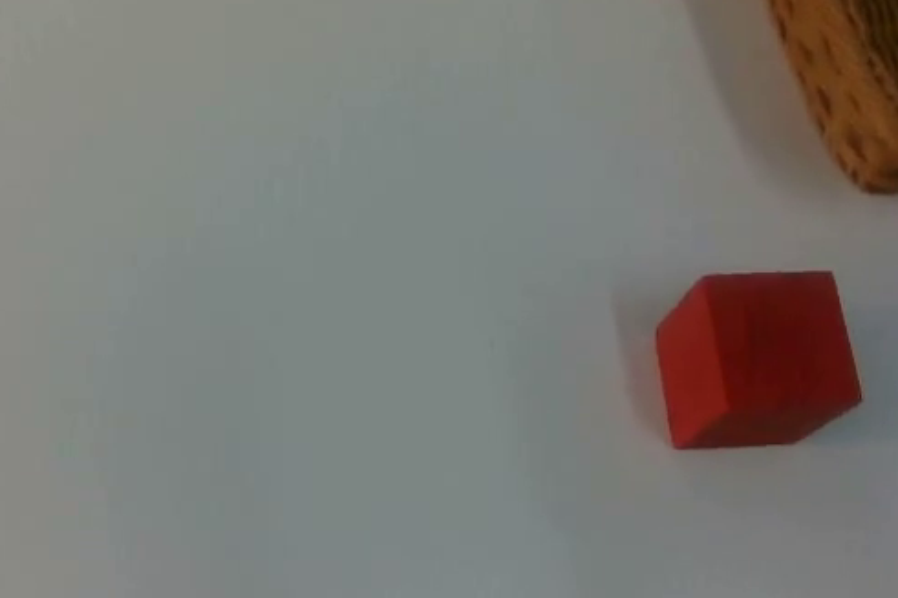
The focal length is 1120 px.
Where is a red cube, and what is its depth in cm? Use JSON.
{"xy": [756, 353], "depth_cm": 38.1}
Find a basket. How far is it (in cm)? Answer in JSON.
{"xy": [853, 24], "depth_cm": 41.7}
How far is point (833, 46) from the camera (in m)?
0.43
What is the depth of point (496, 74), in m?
0.47
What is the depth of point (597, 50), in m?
0.48
